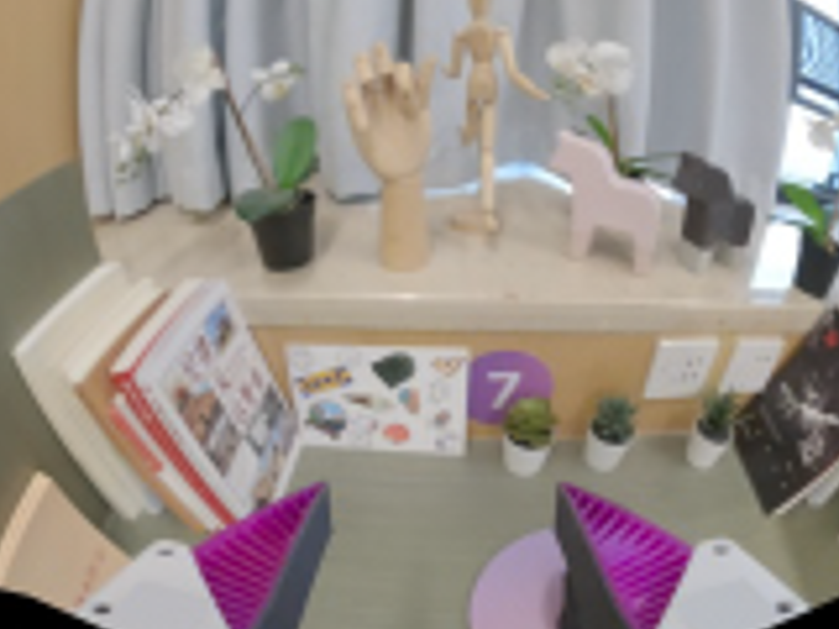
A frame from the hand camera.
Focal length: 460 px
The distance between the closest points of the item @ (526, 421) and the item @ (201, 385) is 25.8cm.
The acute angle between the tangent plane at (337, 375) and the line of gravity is 8 deg.
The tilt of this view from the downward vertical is 57 deg.
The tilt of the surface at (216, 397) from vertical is 13 deg.
